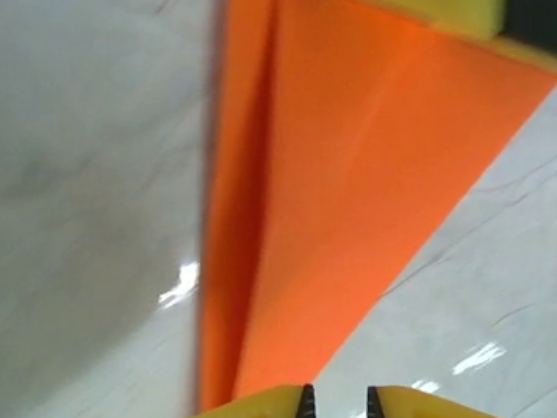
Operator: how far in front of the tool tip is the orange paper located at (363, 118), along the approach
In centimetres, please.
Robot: About 4.9cm, forward only.
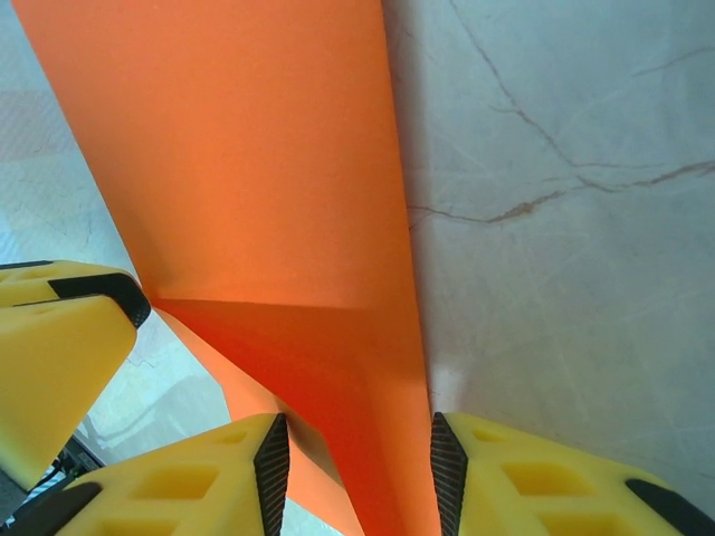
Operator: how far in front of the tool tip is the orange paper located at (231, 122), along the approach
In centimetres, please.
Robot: About 3.1cm, forward only.
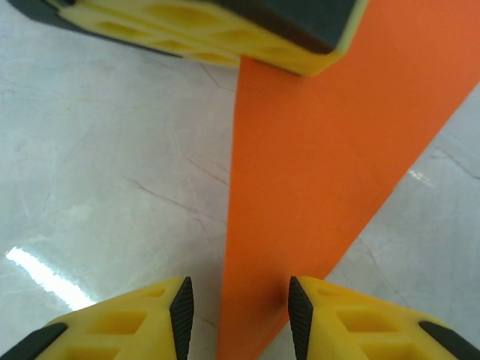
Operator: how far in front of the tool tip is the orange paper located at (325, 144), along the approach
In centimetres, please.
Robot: About 4.0cm, forward only.
